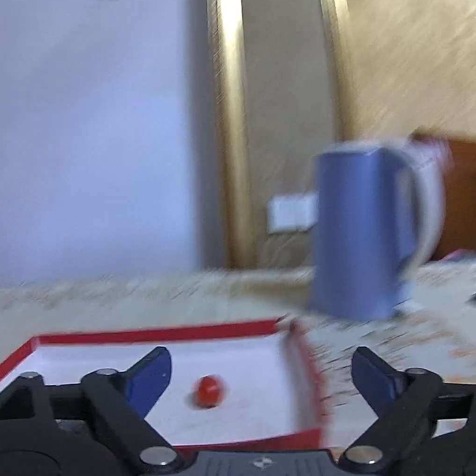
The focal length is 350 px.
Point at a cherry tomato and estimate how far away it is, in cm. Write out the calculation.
Location: (209, 389)
Endpoints: (194, 391), (224, 391)
Size in pixels = 224 - 194 = 30 px
Physical size ≈ 2.6 cm
Depth = focal length · physical size / size in pixels = 350 · 2.6 / 30 = 30.3 cm
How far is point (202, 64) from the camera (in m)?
0.96
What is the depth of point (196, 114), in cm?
99.5
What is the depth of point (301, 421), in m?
0.26
